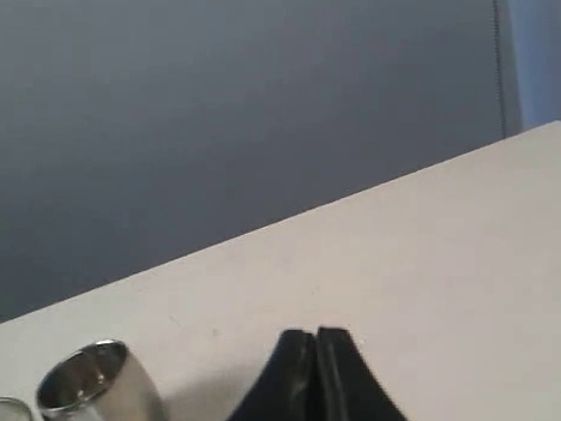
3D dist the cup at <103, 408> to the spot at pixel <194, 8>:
56.6cm.
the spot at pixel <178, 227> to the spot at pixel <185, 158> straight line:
10.9cm.
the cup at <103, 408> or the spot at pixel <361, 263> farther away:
The spot at pixel <361, 263>.
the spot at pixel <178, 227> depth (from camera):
91.6cm.
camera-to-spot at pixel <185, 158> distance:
87.9cm.
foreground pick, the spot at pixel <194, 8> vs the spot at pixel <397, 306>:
The spot at pixel <397, 306>.
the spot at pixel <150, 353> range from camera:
54.2cm.
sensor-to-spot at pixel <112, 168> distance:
86.1cm.
